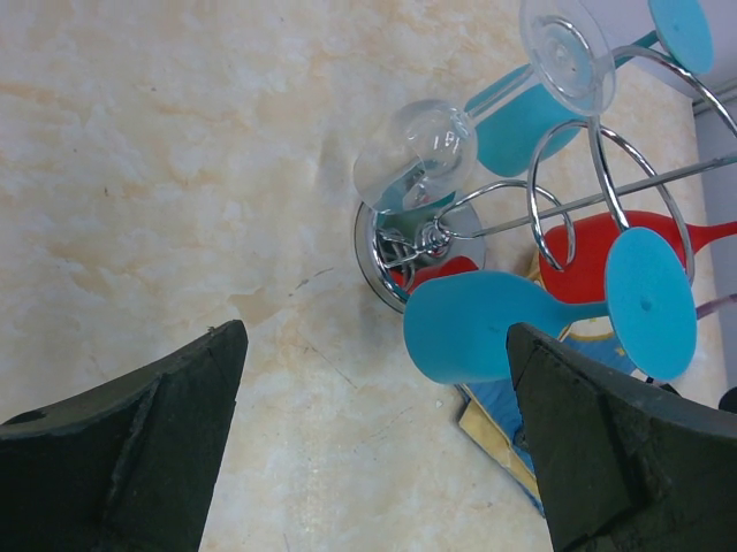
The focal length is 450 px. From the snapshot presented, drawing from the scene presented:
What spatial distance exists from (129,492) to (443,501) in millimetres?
394

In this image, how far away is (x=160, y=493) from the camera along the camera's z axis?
9.3cm

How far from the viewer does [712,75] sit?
0.791 m

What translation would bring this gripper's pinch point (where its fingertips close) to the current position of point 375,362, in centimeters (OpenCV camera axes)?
(0.0, 5.9, 25.7)

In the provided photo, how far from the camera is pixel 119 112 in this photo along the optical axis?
0.331 metres

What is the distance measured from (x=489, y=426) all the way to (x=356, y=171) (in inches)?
10.85

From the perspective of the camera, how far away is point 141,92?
34.1 cm

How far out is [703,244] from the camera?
311 millimetres

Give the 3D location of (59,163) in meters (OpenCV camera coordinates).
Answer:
(-0.217, -0.078, 0.307)

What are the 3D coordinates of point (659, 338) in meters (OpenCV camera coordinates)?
(0.135, 0.029, 0.211)

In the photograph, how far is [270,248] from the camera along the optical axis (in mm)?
373

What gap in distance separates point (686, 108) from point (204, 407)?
98.8cm

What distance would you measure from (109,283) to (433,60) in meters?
0.403

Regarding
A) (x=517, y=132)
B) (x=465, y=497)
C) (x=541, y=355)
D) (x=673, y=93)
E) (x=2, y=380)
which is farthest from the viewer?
(x=673, y=93)

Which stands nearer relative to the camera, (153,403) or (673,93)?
(153,403)

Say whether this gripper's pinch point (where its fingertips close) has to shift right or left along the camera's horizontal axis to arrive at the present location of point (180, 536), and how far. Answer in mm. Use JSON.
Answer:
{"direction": "left", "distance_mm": 45}

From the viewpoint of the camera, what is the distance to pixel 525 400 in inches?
5.20

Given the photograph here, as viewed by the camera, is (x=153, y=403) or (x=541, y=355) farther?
(x=541, y=355)

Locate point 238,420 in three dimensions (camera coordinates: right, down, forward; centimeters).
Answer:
(-10.3, 10.9, 34.0)

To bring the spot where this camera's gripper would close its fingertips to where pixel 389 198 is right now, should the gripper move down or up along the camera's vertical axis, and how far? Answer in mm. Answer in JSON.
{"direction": "up", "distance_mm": 78}

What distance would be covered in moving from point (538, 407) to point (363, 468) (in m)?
0.297

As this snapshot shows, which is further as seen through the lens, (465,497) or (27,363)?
(465,497)

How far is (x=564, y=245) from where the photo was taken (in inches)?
14.43

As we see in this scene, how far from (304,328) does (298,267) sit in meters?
0.052

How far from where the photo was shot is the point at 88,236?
1.013ft

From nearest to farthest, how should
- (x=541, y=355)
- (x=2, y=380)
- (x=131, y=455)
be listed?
(x=131, y=455), (x=541, y=355), (x=2, y=380)

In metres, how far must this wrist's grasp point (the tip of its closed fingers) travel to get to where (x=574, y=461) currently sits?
0.070
